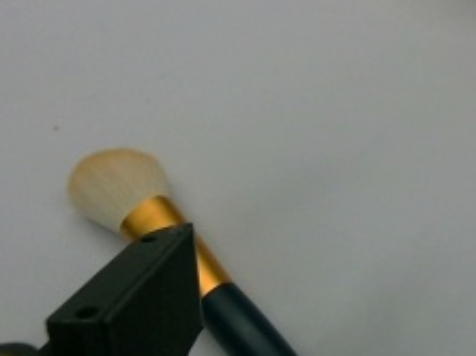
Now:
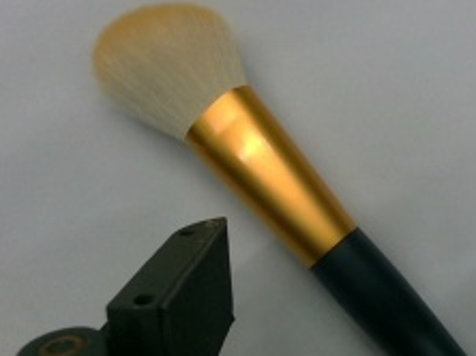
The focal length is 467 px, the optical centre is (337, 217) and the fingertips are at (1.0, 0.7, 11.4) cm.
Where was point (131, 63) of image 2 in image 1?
[92, 178]
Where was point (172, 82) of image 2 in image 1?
[117, 190]
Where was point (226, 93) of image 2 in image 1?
[151, 197]
